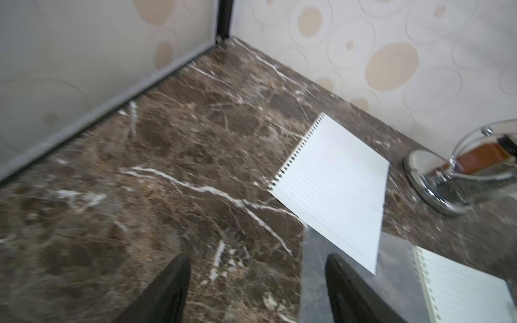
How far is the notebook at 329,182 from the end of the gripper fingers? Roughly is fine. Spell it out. Two hundred fifty-three millimetres
